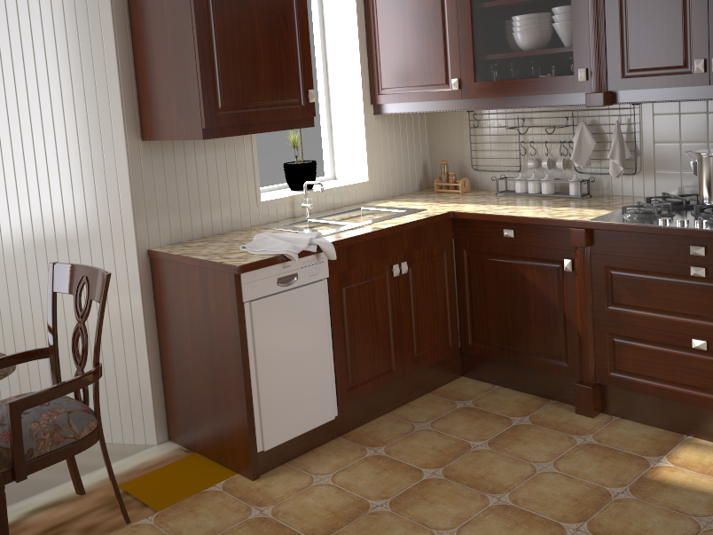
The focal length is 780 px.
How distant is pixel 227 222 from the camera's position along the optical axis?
3453 mm

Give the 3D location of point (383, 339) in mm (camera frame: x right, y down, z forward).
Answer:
(113, 301, 3389)

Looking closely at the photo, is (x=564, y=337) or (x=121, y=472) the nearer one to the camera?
(x=121, y=472)

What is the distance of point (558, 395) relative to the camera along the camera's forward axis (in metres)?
3.48

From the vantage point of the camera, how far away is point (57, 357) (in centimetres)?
239

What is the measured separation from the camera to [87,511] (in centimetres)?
284

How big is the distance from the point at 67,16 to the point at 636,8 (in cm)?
221

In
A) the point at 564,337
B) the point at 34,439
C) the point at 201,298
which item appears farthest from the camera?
the point at 564,337

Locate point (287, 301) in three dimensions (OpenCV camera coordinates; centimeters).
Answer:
(-26, 12, 297)

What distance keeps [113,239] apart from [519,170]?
2.04 meters

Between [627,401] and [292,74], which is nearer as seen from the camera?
[292,74]

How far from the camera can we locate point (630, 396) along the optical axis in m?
3.24

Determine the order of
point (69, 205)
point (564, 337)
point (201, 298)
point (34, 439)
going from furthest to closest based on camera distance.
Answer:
point (564, 337), point (69, 205), point (201, 298), point (34, 439)

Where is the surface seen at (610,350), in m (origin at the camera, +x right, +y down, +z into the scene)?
(1.01, 0.32, 3.24)

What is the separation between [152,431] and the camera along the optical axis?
332 cm

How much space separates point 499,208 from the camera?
3.55m

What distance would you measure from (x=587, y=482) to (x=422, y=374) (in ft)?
3.20

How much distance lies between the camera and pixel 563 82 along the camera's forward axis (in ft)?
10.6

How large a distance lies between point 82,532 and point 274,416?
2.47 ft

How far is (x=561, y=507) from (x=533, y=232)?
45.3 inches

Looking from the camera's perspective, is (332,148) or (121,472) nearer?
(121,472)

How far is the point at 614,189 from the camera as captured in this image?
3.68 meters

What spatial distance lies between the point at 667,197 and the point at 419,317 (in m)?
1.16
